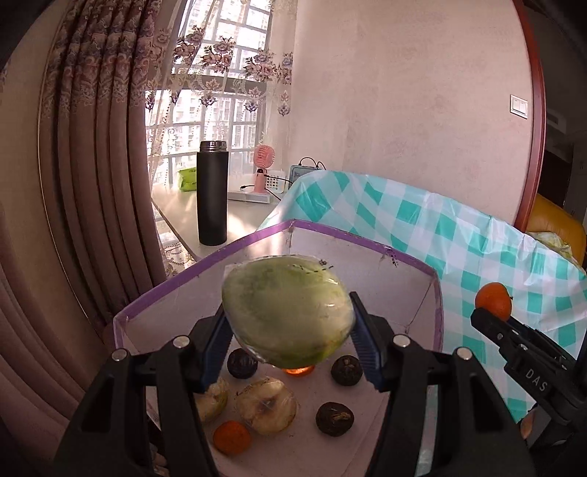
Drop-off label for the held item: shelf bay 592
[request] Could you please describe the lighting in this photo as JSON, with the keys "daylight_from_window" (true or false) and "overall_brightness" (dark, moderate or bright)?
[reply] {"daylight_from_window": true, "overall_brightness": "bright"}
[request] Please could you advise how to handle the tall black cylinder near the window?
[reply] Grip its sides firmly and keep it upright.
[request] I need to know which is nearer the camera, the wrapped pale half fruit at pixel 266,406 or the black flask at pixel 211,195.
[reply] the wrapped pale half fruit
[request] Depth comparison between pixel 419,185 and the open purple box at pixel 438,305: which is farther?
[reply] pixel 419,185
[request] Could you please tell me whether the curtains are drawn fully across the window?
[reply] No, they are not.
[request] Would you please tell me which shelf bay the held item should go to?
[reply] Shelf bay 592
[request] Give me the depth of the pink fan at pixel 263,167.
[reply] roughly 80.8 centimetres
